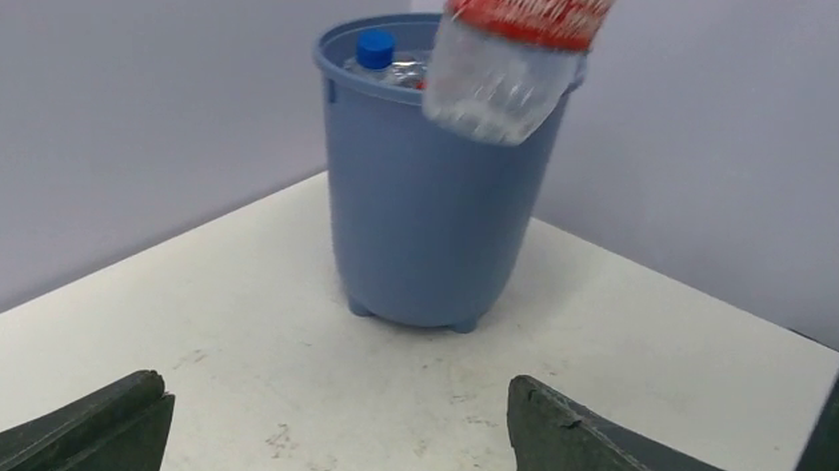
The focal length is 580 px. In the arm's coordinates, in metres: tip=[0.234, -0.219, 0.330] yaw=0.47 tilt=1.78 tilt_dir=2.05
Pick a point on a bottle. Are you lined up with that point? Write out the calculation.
Bottle: pixel (512, 35)
Spot straight below the gripper: below the picture
Gap right in the picture ≈ 0.067 m
Gap up in the picture ≈ 0.153 m
Picture right, in the arm's axes = (cos(yaw), sin(yaw)) = (cos(0.47), sin(0.47)) = (0.892, 0.453)
Picture up, in the arm's axes = (-sin(yaw), cos(yaw)) = (-0.453, 0.892)
Move = gap right · picture right + gap up · picture up = 0.067 · (0.892, 0.453) + 0.153 · (-0.453, 0.892) = (-0.010, 0.167) m
Target = tip + move = (0.234, -0.219) + (-0.010, 0.167) = (0.224, -0.052) m
Length of the move = √((-0.010)² + 0.167²) = 0.167 m
Lined up (within 0.02 m)? 0.167 ≥ 0.02, so no
